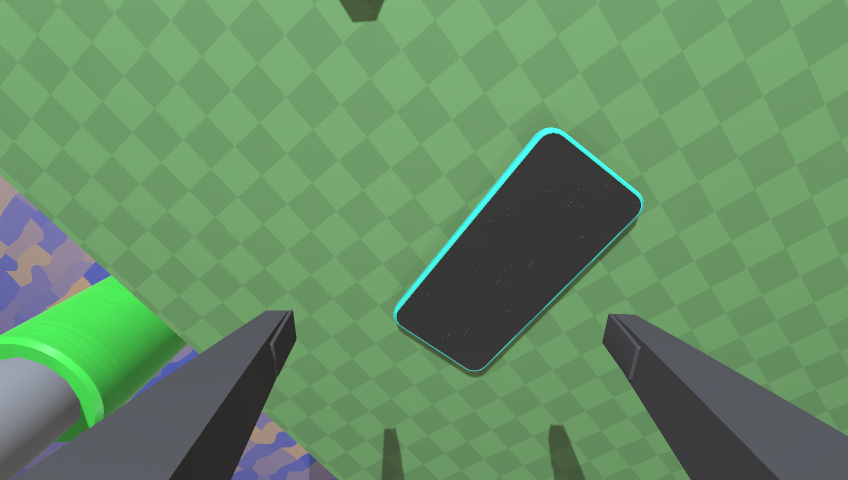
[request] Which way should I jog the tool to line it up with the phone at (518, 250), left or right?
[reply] For the phone at (518, 250), it's right.
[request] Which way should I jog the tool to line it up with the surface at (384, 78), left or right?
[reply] For the surface at (384, 78), it's left.
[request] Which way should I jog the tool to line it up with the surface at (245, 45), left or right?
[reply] For the surface at (245, 45), it's left.
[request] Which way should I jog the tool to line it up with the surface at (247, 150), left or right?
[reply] For the surface at (247, 150), it's left.
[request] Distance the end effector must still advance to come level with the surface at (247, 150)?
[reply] About 0.110 m, forward only.
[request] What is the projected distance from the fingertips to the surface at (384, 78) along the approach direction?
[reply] About 0.104 m, forward only.
